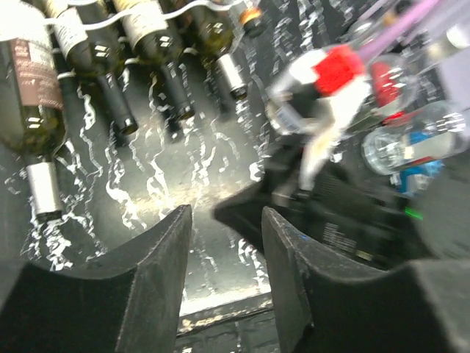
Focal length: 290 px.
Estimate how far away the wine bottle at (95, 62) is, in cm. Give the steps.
Physical span ≈ 6.4 cm
Endpoints: (76, 71), (121, 52)
Span in the image = √((121 - 76)² + (71 - 52)²) = 49 px
Distance = focal length × physical span / span in the image = 290 × 6.4 / 49 = 37.9 cm
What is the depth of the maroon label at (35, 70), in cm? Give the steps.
Physical span ≈ 7.8 cm
Endpoints: (30, 42), (42, 105)
Span in the image = √((42 - 30)² + (105 - 42)²) = 64 px
Distance = focal length × physical span / span in the image = 290 × 7.8 / 64 = 35.3 cm
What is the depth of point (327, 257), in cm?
8.3
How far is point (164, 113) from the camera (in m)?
0.45
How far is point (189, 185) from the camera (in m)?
0.43
